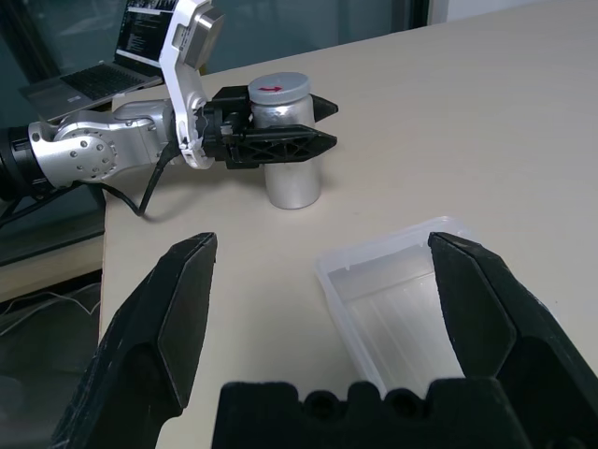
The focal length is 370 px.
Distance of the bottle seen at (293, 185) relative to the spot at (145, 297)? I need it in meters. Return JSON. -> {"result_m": 0.25}
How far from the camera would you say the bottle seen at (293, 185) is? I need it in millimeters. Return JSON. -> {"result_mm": 324}
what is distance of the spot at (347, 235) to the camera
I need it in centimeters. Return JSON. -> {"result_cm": 30}
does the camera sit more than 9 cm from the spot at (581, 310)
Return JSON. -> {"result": true}
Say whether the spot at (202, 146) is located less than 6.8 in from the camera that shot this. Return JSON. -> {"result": false}
